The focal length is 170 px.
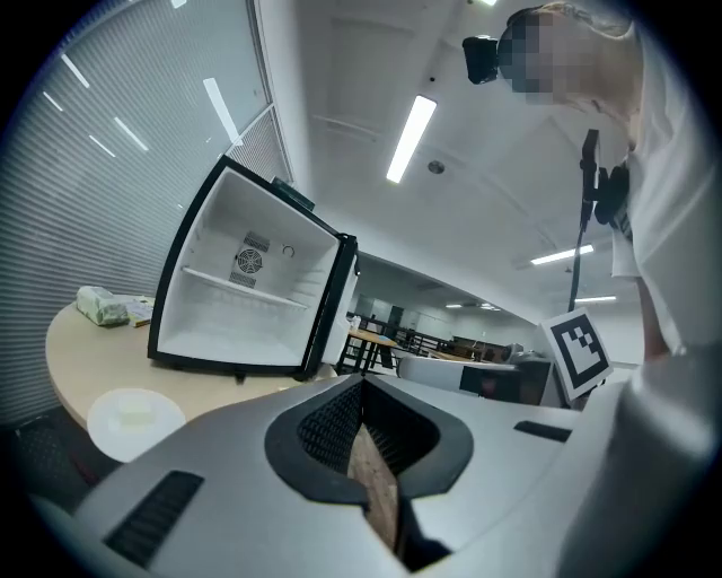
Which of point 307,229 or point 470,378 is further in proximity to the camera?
point 307,229

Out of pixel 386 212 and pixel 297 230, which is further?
pixel 386 212

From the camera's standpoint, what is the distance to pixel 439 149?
76.66 inches

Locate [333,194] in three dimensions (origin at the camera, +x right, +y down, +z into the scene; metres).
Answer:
(-0.511, -1.925, 3.081)

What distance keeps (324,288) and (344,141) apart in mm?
2670

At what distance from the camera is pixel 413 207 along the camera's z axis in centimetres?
301.8

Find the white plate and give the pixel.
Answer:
[135, 416]

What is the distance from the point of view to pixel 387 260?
10.323 feet

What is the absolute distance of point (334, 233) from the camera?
51.4cm

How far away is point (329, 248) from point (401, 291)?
415.9cm

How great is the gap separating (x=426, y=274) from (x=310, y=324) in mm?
3118

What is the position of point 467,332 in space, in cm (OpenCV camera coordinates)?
(316.4, 117.5, 445.1)

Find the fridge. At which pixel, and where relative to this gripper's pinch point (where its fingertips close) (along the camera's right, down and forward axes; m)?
[243,288], offset (-0.295, -0.063, 0.267)

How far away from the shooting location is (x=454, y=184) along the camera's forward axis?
2.399 metres

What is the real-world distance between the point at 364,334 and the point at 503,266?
3692 mm

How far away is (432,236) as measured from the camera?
319.9cm

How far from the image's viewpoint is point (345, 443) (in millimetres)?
81

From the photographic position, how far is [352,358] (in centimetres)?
288.3

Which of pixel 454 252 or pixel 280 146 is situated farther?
pixel 454 252
